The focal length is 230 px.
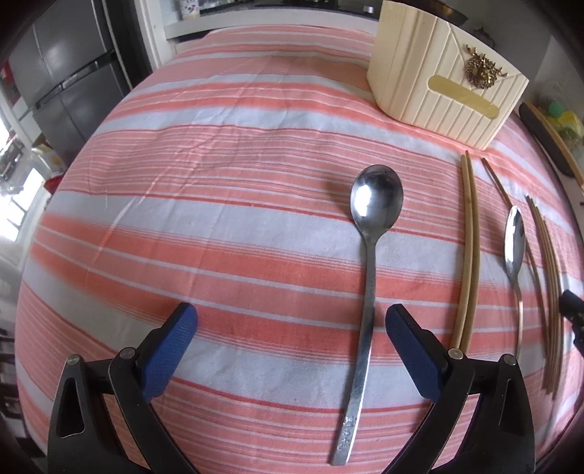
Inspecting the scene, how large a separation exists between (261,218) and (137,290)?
90 millimetres

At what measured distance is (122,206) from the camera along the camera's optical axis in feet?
0.44

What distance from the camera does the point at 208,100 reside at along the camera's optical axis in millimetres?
189

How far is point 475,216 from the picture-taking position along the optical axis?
0.450ft

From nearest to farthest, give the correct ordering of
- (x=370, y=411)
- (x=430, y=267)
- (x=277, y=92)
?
(x=370, y=411)
(x=430, y=267)
(x=277, y=92)

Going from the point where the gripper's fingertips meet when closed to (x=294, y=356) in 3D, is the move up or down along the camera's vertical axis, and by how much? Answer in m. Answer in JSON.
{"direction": "down", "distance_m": 0.022}

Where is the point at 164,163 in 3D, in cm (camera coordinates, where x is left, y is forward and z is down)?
(10.0, 15.2, -6.2)

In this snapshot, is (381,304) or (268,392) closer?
(268,392)

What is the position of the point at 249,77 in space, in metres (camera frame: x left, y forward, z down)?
(0.047, 0.210, -0.192)

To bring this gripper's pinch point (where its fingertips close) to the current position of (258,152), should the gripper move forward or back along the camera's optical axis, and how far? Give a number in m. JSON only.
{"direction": "forward", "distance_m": 0.025}

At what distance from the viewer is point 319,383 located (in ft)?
0.31

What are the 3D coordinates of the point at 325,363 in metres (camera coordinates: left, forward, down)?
(-0.018, 0.100, 0.061)

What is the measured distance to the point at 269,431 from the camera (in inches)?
3.27

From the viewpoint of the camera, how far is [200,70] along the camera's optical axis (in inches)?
9.04

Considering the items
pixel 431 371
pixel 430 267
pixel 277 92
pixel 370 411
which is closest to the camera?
pixel 431 371

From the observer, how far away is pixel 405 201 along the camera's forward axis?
0.14 metres

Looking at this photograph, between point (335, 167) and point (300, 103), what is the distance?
88 mm

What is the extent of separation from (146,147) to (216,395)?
20.1 cm

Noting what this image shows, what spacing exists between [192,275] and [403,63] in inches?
9.33

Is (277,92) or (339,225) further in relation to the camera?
(277,92)

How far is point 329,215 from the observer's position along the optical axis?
13.5 centimetres

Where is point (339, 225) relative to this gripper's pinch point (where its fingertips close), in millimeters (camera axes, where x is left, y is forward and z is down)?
(-30, 2, -44)

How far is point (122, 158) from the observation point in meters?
0.16

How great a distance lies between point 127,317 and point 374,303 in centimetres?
14.5

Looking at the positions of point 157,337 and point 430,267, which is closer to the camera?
point 157,337

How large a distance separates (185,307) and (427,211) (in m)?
0.17

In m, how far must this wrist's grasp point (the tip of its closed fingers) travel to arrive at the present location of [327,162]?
0.10
